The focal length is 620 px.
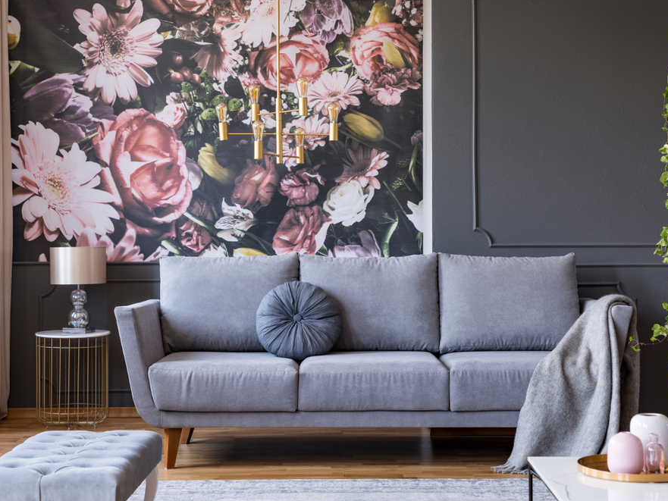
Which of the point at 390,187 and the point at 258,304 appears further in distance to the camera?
the point at 390,187

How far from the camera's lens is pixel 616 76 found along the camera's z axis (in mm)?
3525

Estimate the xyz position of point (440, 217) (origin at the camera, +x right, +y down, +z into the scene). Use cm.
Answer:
(61, -19, 355)

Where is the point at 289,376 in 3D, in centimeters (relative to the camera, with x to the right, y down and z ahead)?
(-20, 55, 269)

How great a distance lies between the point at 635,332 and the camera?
8.86ft

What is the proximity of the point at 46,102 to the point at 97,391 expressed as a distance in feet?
5.77

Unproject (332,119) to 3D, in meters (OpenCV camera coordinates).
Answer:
(-0.01, -0.66, 3.10)

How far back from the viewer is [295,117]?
148 inches

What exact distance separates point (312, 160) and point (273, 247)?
1.91 ft

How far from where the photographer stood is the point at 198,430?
3.42 meters

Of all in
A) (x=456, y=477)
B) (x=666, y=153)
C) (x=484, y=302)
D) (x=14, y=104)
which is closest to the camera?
(x=666, y=153)

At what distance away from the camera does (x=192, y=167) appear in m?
3.76

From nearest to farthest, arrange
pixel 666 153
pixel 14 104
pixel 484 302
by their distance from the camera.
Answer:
pixel 666 153, pixel 484 302, pixel 14 104

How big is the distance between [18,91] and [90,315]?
142 centimetres

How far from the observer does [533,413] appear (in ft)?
8.54

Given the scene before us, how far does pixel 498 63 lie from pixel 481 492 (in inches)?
92.4

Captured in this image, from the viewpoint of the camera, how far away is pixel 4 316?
3.61 m

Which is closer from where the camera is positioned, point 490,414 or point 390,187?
point 490,414

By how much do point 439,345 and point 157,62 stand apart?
237cm

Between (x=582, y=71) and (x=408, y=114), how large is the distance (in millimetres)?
1024

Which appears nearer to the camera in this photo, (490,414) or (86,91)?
(490,414)

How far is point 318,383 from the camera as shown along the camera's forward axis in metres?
2.70

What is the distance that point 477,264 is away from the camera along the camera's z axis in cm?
323
